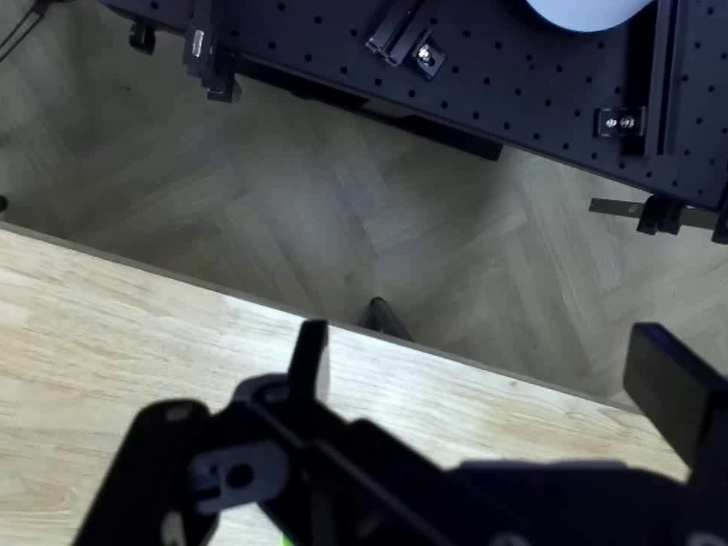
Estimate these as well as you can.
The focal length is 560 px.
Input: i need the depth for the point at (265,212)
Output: Approximately 126 cm
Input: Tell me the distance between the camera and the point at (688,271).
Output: Approximately 146 cm
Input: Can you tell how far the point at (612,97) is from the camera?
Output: Approximately 56 cm
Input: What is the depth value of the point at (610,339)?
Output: Approximately 146 cm
